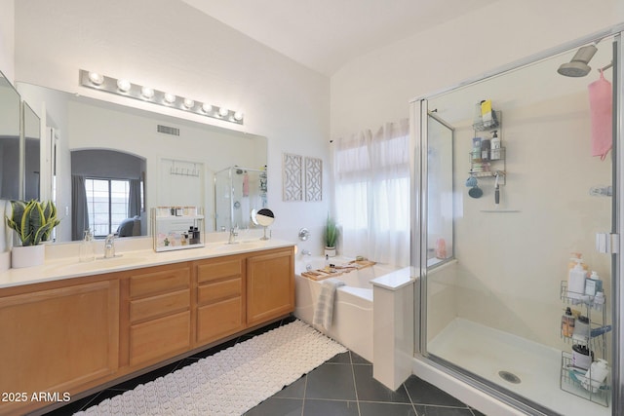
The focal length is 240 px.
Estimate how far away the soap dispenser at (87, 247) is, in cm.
181.1
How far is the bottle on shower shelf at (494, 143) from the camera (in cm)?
208.6
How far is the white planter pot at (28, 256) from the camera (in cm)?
149.1
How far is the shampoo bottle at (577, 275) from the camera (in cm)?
167.1
